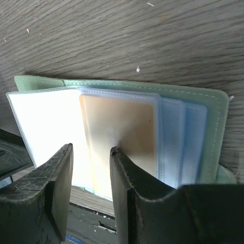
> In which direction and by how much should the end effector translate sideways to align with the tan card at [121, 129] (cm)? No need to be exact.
2 to the right
